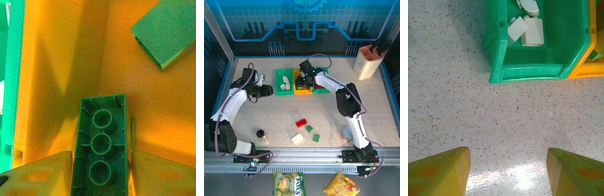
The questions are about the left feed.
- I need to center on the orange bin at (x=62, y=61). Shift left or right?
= left
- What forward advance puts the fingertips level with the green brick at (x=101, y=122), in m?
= 0.019
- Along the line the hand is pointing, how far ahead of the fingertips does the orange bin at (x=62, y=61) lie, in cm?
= 2.4
